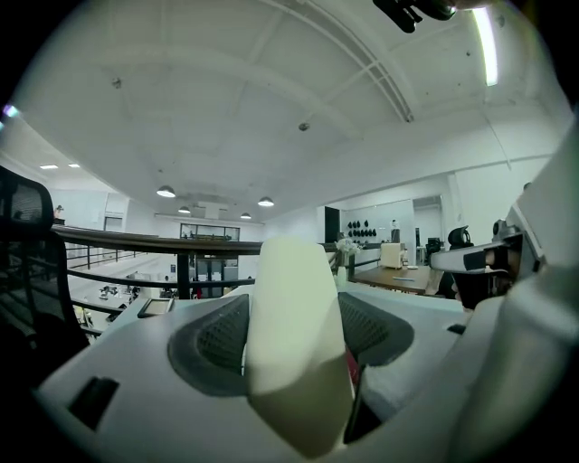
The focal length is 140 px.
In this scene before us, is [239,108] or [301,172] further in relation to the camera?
[301,172]

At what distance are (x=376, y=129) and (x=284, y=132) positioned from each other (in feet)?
6.93

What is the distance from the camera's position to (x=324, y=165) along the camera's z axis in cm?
360.7

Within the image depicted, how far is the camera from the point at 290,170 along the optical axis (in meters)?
4.40

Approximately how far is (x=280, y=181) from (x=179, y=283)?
16.133 ft

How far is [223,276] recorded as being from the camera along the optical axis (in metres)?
6.78

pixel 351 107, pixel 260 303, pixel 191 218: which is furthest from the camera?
pixel 191 218

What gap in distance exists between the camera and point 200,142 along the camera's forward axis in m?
2.75

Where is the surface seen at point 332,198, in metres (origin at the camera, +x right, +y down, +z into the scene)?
(1.060, -0.767, 3.384)

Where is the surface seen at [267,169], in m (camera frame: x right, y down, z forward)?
(-0.784, -1.927, 4.229)

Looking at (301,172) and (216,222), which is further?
(216,222)

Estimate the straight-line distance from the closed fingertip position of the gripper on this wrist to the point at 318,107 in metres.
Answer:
3.00

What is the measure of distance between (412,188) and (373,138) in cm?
194.4

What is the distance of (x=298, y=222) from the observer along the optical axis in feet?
16.64

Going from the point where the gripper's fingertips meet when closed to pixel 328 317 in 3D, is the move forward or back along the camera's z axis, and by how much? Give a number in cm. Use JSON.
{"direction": "back", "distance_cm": 3.5}

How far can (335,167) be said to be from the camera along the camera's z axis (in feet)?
10.85

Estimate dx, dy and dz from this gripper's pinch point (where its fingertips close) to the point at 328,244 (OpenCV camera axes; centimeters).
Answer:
(30.1, 8.2, 98.3)

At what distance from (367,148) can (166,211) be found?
25.087ft

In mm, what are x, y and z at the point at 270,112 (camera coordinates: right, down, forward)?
(-426, -2327, 2237)

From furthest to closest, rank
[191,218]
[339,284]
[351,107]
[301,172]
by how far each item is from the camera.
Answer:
[191,218], [301,172], [351,107], [339,284]

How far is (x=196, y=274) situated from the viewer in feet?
20.04

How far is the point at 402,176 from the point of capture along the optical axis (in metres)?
2.03

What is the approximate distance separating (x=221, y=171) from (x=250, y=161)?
1147mm

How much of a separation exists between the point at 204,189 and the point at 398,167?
652.8 cm

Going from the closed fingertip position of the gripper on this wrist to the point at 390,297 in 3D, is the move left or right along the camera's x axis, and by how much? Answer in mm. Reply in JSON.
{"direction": "right", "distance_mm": 490}

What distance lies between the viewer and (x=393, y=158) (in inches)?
84.14
